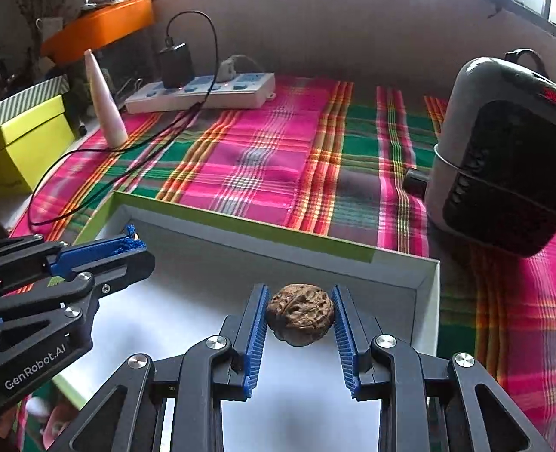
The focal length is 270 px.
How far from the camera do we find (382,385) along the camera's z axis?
0.06 m

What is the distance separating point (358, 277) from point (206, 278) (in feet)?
0.33

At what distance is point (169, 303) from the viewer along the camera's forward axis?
16.1 cm

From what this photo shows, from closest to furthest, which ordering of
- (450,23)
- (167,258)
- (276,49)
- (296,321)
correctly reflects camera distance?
(296,321), (167,258), (450,23), (276,49)

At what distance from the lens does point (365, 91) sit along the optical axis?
0.34 meters

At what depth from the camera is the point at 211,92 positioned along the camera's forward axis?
0.32 meters

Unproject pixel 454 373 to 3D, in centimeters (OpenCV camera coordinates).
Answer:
(5.1, 4.4, 5.6)

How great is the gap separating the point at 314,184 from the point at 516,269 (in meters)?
0.19

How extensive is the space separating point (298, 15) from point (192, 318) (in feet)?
1.56

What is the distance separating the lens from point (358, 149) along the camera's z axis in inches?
9.72

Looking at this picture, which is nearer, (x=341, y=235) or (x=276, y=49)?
(x=341, y=235)

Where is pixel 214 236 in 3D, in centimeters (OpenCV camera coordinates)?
(-4.4, 0.7, 18.0)

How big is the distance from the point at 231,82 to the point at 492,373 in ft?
1.38

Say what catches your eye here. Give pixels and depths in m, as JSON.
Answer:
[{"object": "walnut", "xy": [300, 313], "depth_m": 0.101}]

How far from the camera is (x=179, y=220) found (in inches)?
7.13

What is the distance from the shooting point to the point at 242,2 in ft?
1.17

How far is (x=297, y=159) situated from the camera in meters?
0.24

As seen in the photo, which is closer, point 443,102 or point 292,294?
point 292,294
